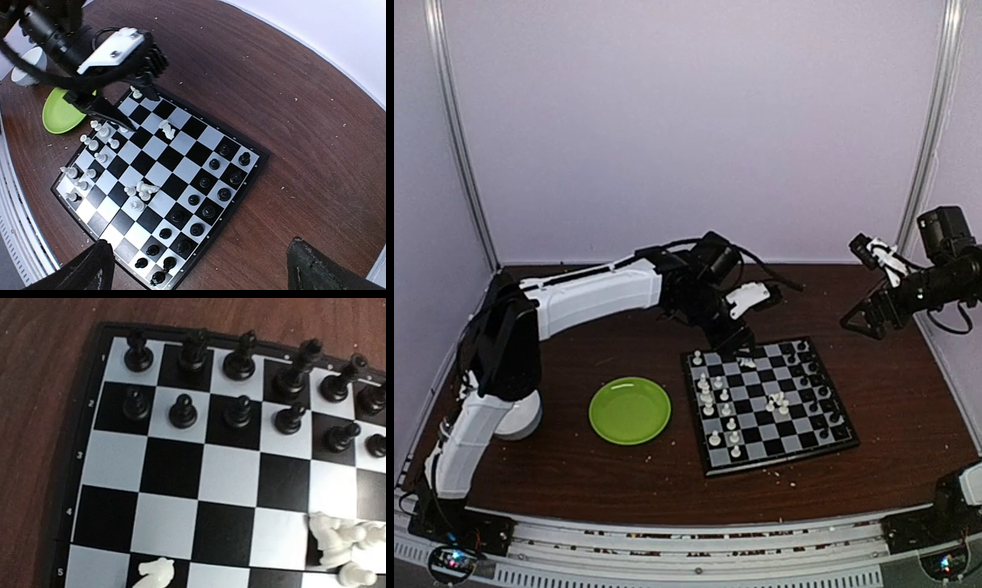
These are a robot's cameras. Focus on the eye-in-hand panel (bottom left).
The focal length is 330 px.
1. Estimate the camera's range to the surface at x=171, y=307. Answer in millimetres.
230 mm
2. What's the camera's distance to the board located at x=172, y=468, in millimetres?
175 mm
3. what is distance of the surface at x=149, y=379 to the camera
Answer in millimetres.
191 mm
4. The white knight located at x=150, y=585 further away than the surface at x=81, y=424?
Nope
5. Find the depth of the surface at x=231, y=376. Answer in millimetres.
193 mm
